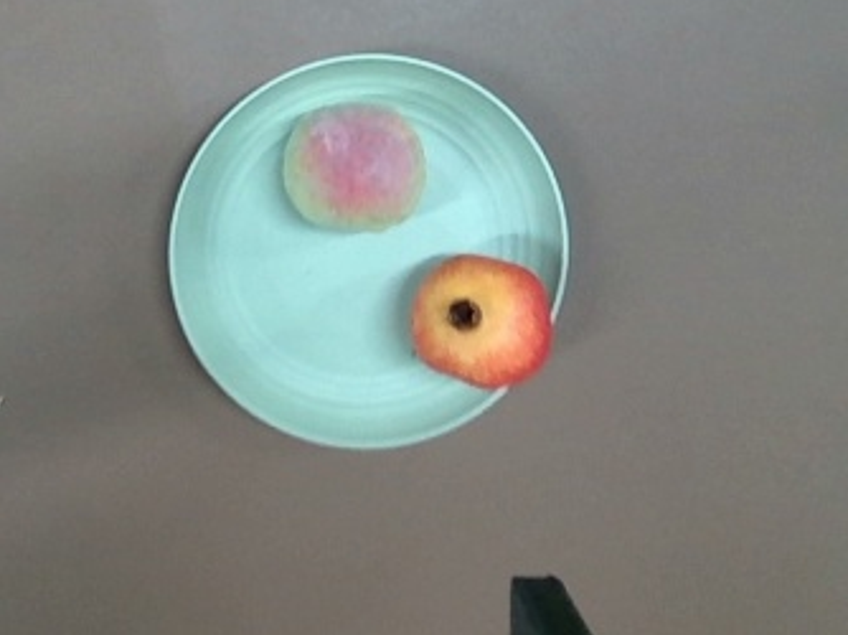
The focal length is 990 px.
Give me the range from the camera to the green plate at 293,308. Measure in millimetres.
Roughly 580 millimetres

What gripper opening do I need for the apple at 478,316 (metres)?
Roughly 0.073 metres

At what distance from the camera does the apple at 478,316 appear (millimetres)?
Roughly 517 millimetres

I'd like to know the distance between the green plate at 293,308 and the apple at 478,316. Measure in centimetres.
Roughly 11.6 centimetres

